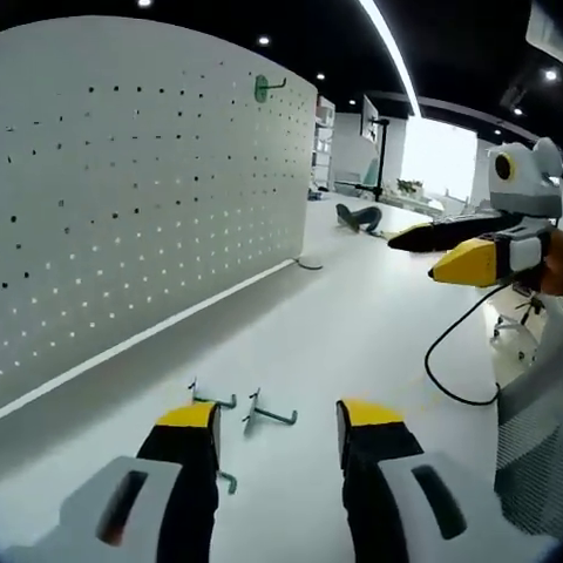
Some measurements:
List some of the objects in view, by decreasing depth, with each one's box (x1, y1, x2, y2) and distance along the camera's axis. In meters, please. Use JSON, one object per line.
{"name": "green potted plant", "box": [396, 178, 422, 196], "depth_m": 3.276}
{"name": "green metal hook", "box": [255, 75, 287, 103], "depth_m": 0.265}

